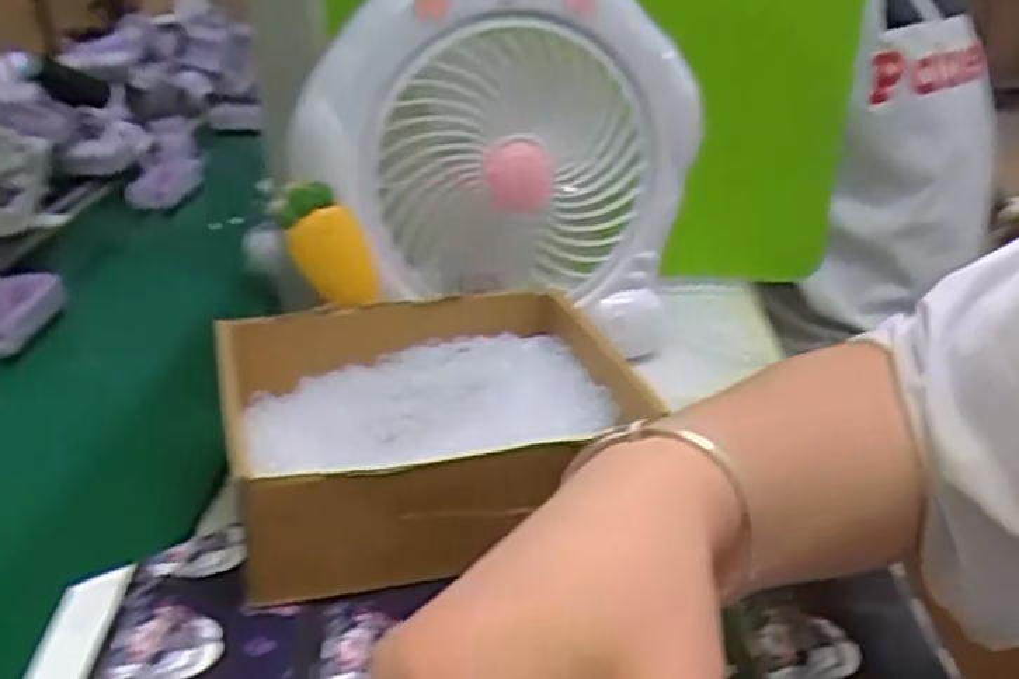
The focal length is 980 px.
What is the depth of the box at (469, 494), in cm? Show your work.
Edges: (229, 468), (665, 406)
Actual size: about 23.7 cm
Size in the image = sqrt((665 - 229)^2 + (468 - 406)^2) = 440 px
Distance = focal length * actual size / size in the image = 980 * 23.7 / 440 = 52.8 cm
